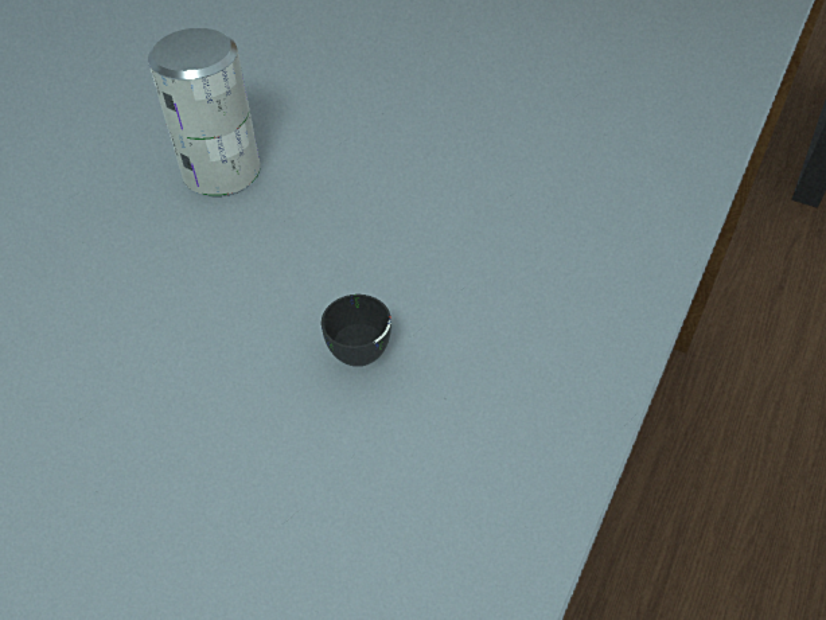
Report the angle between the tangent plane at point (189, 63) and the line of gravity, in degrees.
89°.
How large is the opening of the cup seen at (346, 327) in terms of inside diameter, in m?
0.04 m.
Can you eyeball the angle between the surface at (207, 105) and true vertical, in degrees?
0°.
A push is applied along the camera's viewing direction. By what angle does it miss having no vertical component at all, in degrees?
50°.
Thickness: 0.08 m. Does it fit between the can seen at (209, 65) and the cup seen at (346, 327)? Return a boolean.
True
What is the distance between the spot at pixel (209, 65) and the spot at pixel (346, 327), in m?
0.22 m.
